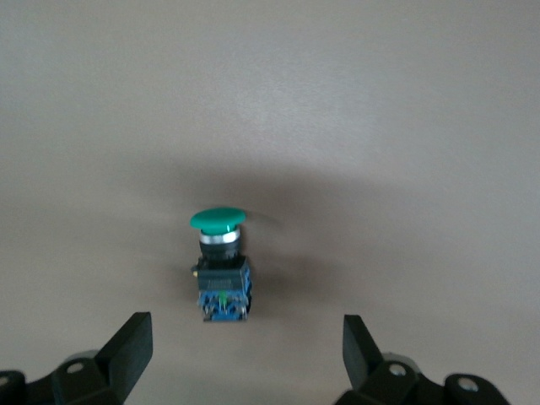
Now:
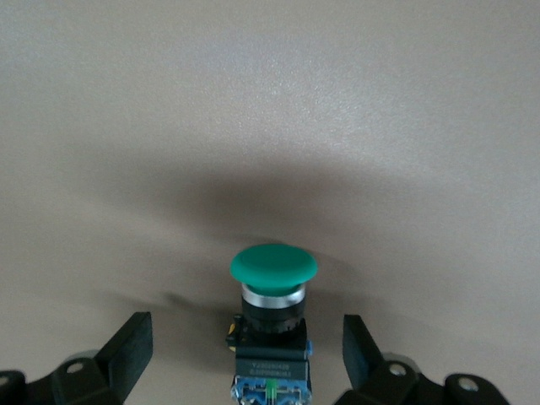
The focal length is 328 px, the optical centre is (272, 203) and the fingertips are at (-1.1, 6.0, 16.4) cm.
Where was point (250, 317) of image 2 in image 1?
[205, 252]
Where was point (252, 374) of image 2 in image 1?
[209, 288]
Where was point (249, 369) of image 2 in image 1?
[206, 285]
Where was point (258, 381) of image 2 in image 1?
[214, 294]
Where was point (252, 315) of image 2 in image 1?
[205, 250]
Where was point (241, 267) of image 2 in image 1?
[197, 219]
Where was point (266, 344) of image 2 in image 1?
[215, 267]
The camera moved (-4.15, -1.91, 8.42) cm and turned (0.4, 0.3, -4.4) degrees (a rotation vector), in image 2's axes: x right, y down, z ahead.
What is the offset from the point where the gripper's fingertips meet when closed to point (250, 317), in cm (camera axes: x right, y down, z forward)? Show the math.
Same point in image 1: (205, 252)
Lens distortion: small
Without the rotation = (205, 252) rotated by (-0.4, -0.3, 4.4) degrees = (199, 249)
Shift in y = 249 - 317 = -68 px
Pixels from centre = 249 - 203 = 46 px
Depth = (focal length · move down - pixels from centre · move ahead) / shift = (328 · (-1.91) - 46 · 8.42) / (-68) = (-626.48 - 387.32) / (-68) = -1013.8 / (-68) = 14.9 cm
Right of the camera = (x - centre x) · depth / focal length = (250 - 272) · 14.9 / 328 = -1.0 cm
Down from the camera = (y - centre y) · depth / focal length = (317 - 203) · 14.9 / 328 = 5.2 cm
From the fingertips = (right, down, depth) - fingertips = (-1.0, 5.2, 14.9) - (-1.1, 6.0, 16.4) = (0.1, -0.8, -1.5) cm
If I closed now, would that point be between the fingertips? yes
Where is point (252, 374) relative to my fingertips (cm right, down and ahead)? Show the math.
Same point in image 1: (209, 288)
Lens distortion: small
Without the rotation = (209, 288) rotated by (-0.4, -0.3, 4.4) degrees = (201, 285)
Shift in y = 285 - 374 = -89 px
Pixels from centre = 285 - 203 = 82 px
Depth = (focal length · move down - pixels from centre · move ahead) / shift = (328 · (-1.91) - 82 · 8.42) / (-89) = (-626.48 - 690.44) / (-89) = -1316.92 / (-89) = 14.8 cm
Right of the camera = (x - centre x) · depth / focal length = (252 - 272) · 14.8 / 328 = -0.9 cm
Down from the camera = (y - centre y) · depth / focal length = (374 - 203) · 14.8 / 328 = 7.7 cm
From the fingertips = (right, down, depth) - fingertips = (-0.9, 7.7, 14.8) - (-1.1, 6.0, 16.4) = (0.2, 1.7, -1.6) cm
If I closed now, would that point be between the fingertips? maybe
